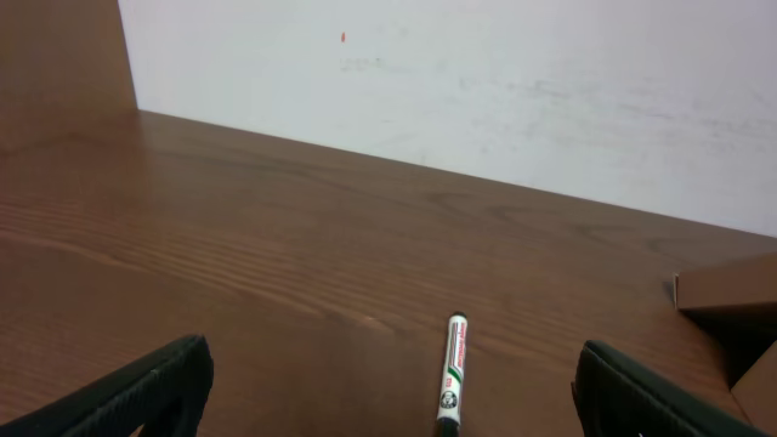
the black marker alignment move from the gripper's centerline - right 38 mm, then down 151 mm
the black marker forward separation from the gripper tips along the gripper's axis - 102 mm
